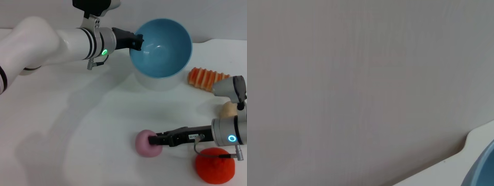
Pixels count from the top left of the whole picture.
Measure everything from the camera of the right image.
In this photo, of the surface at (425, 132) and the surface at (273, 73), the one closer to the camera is the surface at (273, 73).
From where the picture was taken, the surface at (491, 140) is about 471 mm away.
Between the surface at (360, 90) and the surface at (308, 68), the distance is 66 mm.
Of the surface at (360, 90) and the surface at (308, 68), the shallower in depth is the surface at (308, 68).
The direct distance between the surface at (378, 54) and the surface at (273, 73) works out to 99 mm.
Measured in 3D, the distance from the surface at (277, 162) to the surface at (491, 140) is 313 mm.
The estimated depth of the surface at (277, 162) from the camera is 297 mm.
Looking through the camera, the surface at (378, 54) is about 297 mm away.
